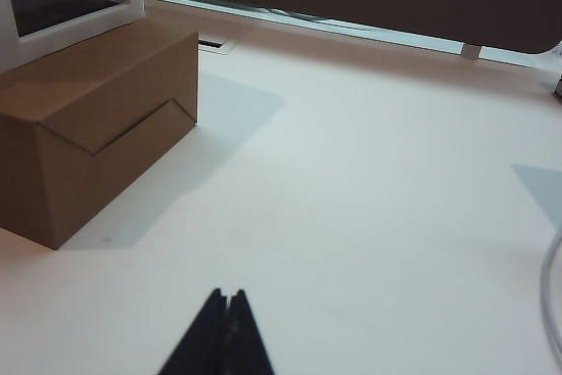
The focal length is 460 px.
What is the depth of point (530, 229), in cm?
34.3
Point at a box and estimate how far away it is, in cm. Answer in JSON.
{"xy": [64, 131], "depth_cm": 26.0}
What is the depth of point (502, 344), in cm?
25.7
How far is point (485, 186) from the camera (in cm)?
38.3
